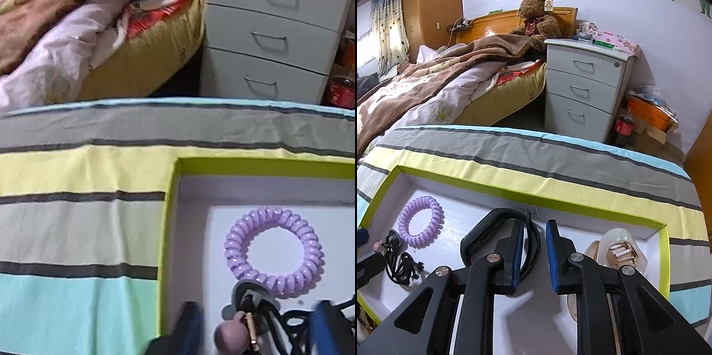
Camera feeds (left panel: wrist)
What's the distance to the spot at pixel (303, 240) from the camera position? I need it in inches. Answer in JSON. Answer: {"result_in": 6.6}
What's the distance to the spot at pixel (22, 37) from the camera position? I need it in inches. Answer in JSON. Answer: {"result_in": 22.7}
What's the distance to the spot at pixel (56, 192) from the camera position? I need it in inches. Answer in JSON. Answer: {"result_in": 8.1}
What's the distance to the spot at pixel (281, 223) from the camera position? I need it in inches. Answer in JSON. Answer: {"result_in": 6.9}
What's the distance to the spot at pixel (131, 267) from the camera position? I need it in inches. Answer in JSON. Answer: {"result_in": 6.5}
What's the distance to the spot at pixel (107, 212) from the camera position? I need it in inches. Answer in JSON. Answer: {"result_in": 7.6}
